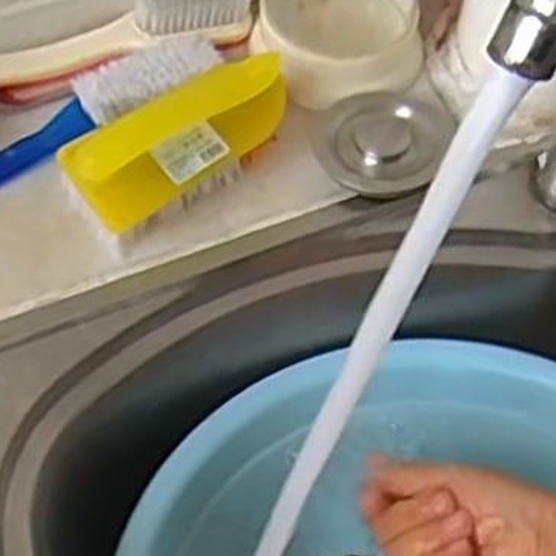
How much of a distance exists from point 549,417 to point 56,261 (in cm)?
31.1

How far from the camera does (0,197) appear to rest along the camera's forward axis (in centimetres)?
57.8

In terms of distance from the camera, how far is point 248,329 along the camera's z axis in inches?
23.04

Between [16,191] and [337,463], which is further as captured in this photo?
[337,463]

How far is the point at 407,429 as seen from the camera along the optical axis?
641 millimetres

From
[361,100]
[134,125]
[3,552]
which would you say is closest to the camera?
[3,552]

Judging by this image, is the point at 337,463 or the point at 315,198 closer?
the point at 315,198

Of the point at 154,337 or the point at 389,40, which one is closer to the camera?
the point at 154,337

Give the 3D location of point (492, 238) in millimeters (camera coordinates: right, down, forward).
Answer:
(129, -24, 589)

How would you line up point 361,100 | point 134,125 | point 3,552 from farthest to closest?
point 361,100 > point 134,125 > point 3,552

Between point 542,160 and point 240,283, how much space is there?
0.194 m

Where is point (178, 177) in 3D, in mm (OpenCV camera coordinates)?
(-56, -57, 550)

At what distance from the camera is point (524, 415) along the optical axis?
610mm

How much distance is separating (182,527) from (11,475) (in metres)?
0.113

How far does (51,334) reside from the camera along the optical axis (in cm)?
53.2

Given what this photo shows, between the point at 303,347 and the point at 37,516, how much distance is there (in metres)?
0.195

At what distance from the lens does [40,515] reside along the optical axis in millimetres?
497

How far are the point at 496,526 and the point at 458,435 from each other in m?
0.131

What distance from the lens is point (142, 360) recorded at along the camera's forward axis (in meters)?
0.544

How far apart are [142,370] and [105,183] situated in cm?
10.7

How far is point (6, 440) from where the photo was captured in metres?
0.498

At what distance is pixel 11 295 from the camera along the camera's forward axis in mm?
544

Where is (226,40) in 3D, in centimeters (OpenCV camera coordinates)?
(-3.4, -15.7, 64.4)
